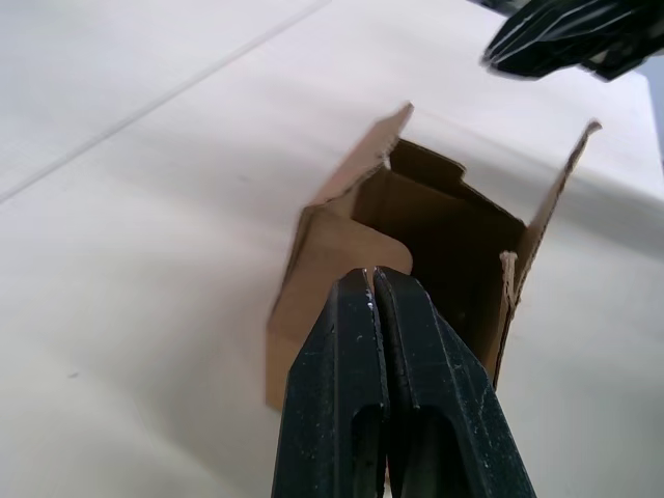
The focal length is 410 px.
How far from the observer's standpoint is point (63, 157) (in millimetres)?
230

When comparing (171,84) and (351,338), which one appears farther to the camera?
(171,84)

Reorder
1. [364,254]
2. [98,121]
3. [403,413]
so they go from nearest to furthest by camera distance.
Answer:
[403,413] → [364,254] → [98,121]

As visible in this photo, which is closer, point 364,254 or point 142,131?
point 364,254

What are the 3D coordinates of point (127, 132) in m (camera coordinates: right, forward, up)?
(-0.129, 0.253, 0.071)

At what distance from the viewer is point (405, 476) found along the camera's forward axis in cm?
6.3

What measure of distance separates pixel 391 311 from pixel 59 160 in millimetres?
234

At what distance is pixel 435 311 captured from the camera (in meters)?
0.07

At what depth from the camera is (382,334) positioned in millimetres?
70

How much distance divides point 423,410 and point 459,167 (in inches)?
4.81

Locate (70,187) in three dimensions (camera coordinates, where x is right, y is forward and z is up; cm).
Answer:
(-14.1, 21.6, 3.2)

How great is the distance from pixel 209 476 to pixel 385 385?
10.7cm

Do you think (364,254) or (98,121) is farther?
(98,121)

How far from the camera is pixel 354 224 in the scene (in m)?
0.12

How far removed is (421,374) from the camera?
0.06 metres

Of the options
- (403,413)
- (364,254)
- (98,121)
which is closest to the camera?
(403,413)

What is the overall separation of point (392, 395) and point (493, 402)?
14 mm

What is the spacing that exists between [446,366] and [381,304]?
1.9cm

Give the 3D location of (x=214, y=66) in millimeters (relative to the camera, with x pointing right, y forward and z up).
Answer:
(-93, 318, 140)

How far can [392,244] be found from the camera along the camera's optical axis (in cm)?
11.7

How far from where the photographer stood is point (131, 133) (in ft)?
0.83

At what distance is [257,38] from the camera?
1.180 ft

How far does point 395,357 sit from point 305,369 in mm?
14
